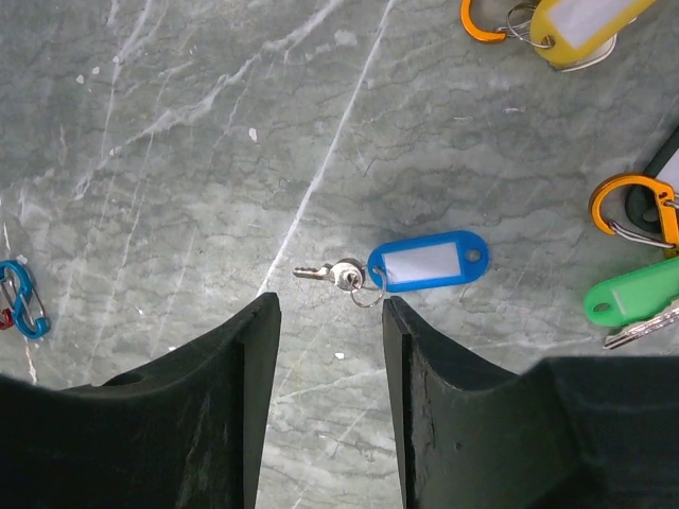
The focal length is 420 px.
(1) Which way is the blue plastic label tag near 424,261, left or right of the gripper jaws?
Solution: right
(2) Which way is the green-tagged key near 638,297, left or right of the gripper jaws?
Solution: right
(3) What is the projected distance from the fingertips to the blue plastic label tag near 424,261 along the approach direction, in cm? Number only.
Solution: 2.2
